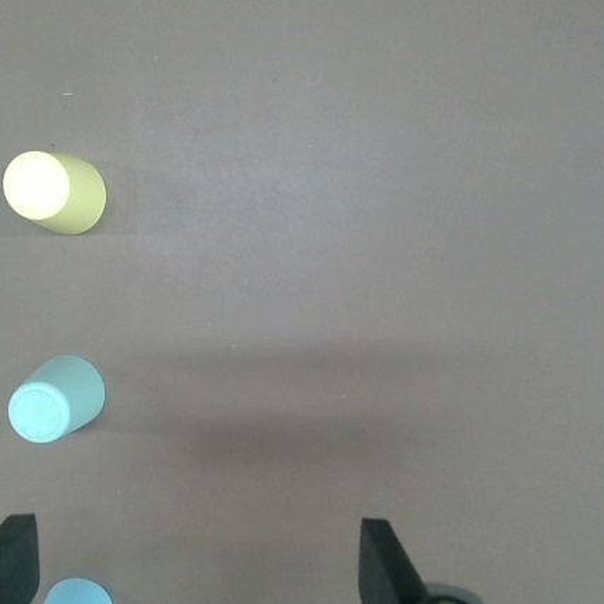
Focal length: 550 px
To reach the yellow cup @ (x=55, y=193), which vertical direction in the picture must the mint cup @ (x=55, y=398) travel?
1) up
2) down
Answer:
1
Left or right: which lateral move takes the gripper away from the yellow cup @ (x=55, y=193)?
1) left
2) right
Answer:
2
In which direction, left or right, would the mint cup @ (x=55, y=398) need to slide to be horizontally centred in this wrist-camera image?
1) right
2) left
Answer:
1
